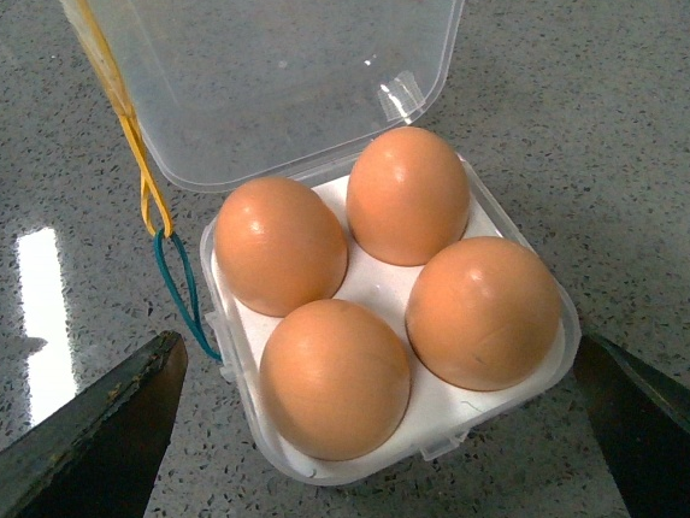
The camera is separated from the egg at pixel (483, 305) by 0.122 metres.
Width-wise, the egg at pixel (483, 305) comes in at 0.039 metres.
